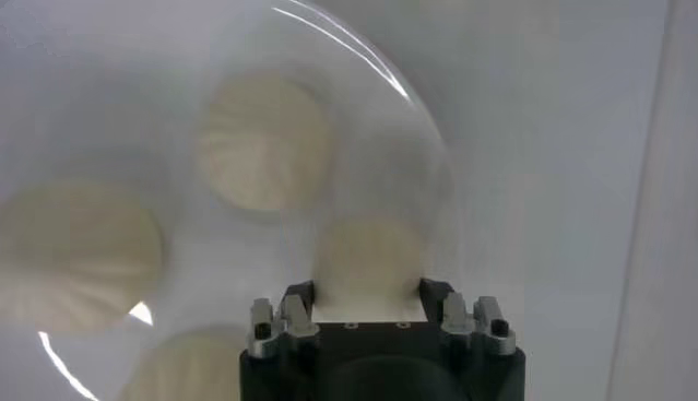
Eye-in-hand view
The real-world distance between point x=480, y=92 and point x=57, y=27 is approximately 26 centimetres.
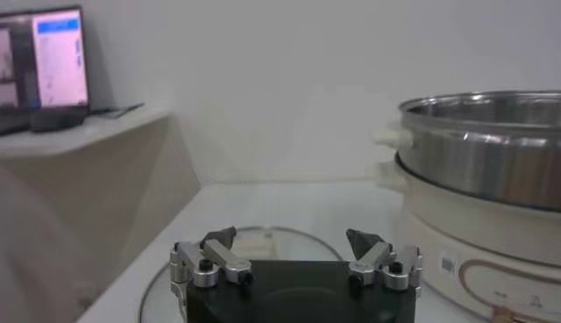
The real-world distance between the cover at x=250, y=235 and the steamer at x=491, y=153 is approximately 40 centimetres.
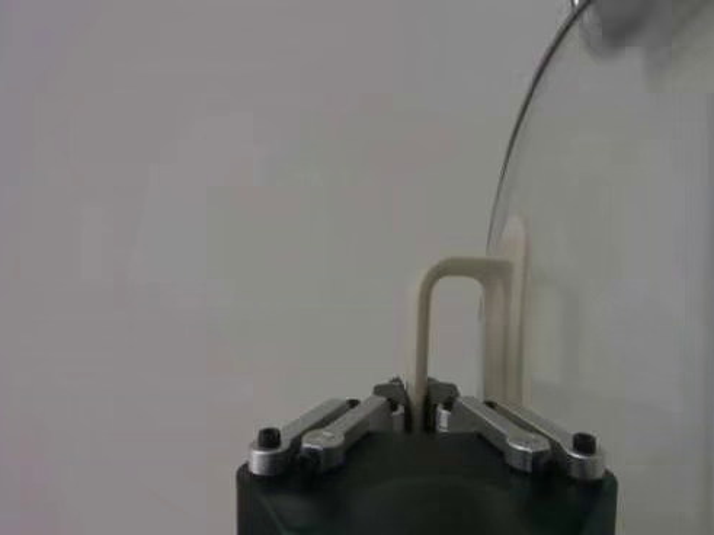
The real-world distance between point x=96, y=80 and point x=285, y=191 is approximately 29 centimetres.
